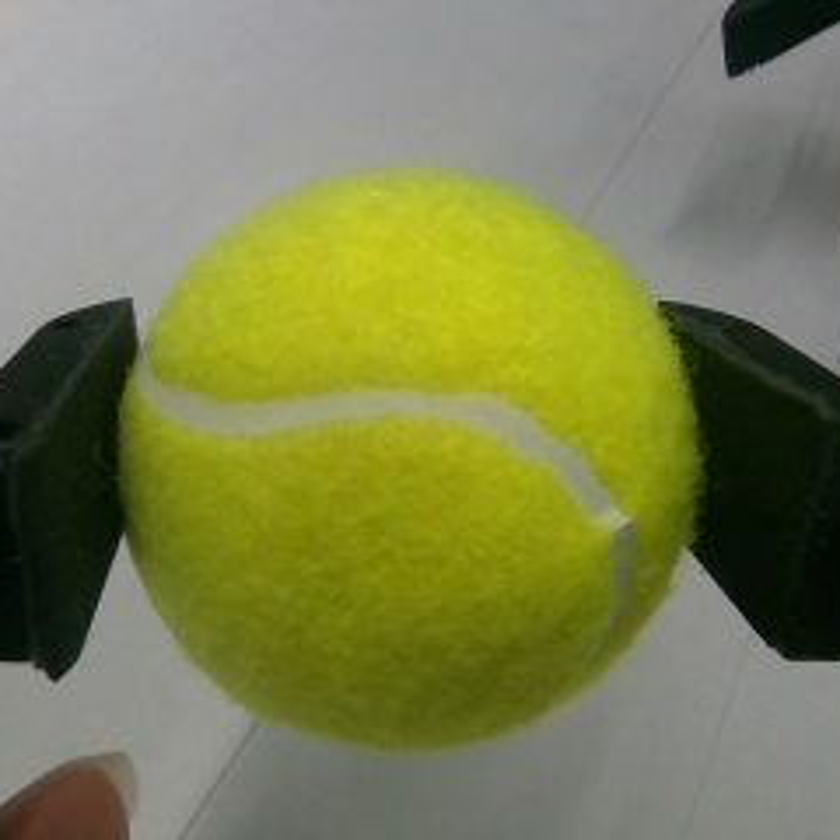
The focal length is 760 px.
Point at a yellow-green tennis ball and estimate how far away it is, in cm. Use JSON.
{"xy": [411, 460], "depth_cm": 7.5}
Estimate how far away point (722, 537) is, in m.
0.10
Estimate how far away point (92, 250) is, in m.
0.24
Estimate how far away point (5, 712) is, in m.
0.17
